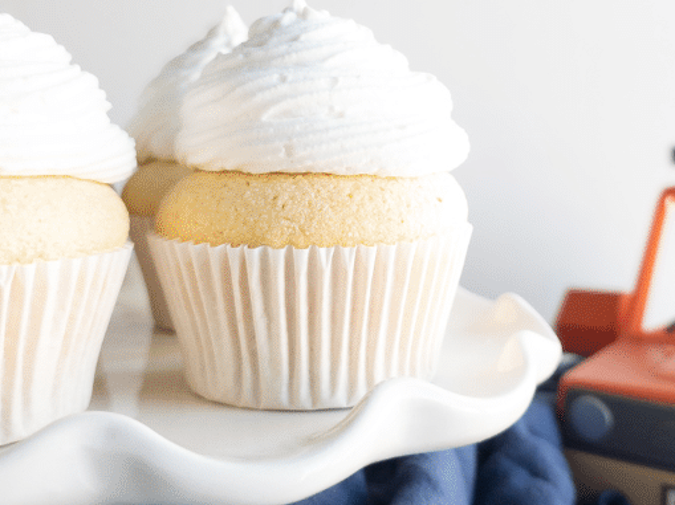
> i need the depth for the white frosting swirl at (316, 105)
About 27.9 cm.
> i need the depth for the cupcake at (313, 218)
About 27.9 cm.
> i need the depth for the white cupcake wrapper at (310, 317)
About 28.5 cm.
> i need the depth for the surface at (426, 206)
About 28.8 cm.
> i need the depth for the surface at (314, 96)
About 27.9 cm.
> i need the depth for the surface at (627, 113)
About 51.7 cm.
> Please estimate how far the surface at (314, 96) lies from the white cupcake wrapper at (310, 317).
About 4.6 cm.
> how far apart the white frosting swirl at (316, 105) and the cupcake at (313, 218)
About 2.3 cm.
